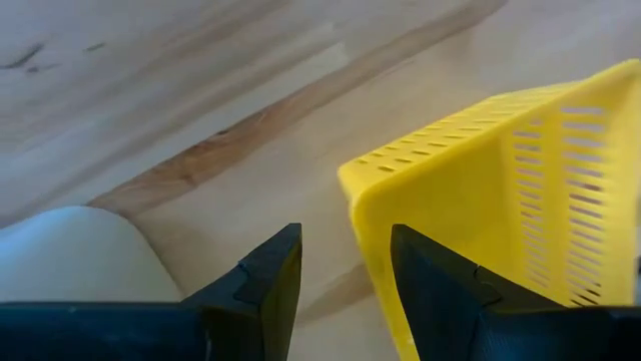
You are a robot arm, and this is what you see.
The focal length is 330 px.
> How much distance lies between the surface at (396, 86) and the surface at (446, 61), point to point? Reply in plain English.
2.8 cm or so.
> How much distance lies between the surface at (182, 121) and the surface at (366, 164), point to point? Reply in plain English.
7.5 cm or so.
> How much distance lies between the surface at (219, 62) and the surface at (466, 144), point to point? Reply in plain English.
9.5 cm or so.
> please estimate depth for the surface at (182, 121)
Reply in plain English.
Estimated at 12.8 cm.
> The surface at (466, 144) further away than the surface at (396, 86)?
no
